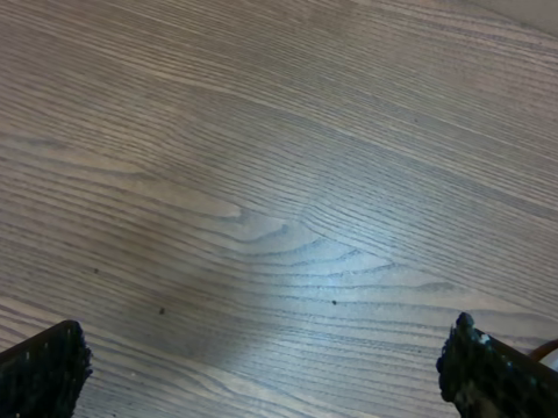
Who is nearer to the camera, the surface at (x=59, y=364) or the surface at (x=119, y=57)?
The nearer one is the surface at (x=59, y=364).
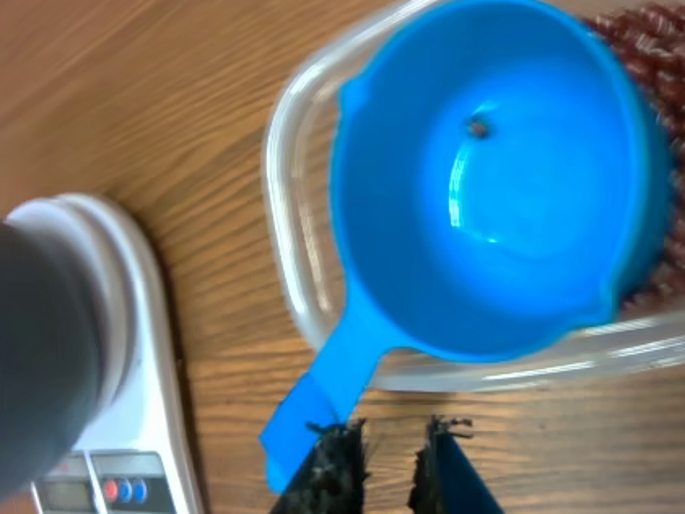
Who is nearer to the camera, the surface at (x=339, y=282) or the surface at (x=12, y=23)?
The nearer one is the surface at (x=339, y=282).
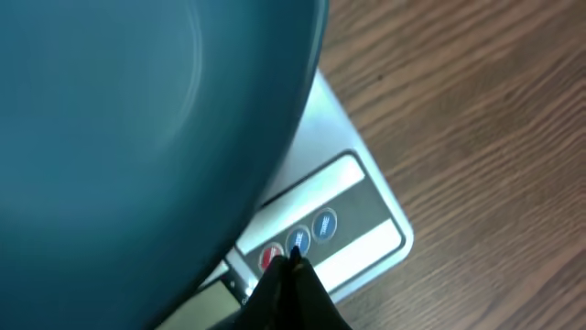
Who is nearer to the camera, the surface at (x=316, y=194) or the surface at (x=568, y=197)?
The nearer one is the surface at (x=316, y=194).
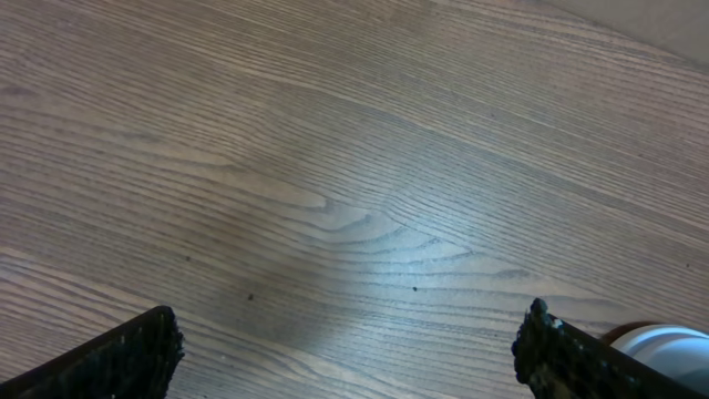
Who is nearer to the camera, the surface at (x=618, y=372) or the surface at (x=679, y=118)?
The nearer one is the surface at (x=618, y=372).
